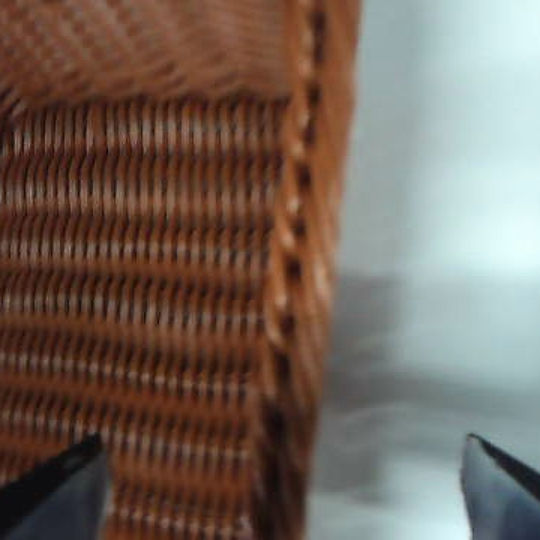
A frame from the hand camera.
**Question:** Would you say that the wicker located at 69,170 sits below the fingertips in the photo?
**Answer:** No.

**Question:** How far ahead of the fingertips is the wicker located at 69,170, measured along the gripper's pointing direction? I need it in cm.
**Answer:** 13.5 cm.

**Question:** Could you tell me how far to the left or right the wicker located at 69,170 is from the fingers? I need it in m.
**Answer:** Left 0.078 m.

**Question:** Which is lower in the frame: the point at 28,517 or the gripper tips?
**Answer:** The point at 28,517.

